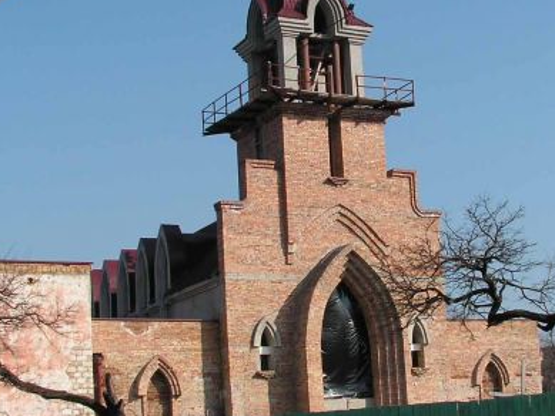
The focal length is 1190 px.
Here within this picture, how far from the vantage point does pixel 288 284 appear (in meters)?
39.9

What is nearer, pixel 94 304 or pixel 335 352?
pixel 335 352

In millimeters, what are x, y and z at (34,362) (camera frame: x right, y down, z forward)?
(-7292, 4663, 36224)

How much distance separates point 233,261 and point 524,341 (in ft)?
38.2

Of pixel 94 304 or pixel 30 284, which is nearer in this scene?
pixel 30 284

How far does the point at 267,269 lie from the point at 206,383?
4.29 metres

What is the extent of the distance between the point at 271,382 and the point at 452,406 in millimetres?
24658

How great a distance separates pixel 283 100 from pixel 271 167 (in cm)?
233

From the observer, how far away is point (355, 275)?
135 feet

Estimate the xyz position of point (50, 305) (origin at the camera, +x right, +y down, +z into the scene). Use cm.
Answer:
(-690, 298, 3664)

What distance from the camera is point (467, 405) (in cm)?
1433

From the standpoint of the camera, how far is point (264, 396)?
3869 cm

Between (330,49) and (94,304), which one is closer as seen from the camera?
(330,49)

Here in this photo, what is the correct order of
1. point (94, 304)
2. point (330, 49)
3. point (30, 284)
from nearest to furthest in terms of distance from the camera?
point (30, 284), point (330, 49), point (94, 304)

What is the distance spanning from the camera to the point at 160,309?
45.4 meters

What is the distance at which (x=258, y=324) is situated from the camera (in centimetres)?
3896

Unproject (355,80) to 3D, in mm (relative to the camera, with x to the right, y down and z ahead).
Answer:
(2806, -4565, 42358)

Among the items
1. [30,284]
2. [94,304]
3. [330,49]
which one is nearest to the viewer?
[30,284]

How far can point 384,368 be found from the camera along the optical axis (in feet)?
133

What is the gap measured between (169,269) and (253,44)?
9.04 meters

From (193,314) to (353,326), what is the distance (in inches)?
218

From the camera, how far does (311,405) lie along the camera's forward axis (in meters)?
38.5

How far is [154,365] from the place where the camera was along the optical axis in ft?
123
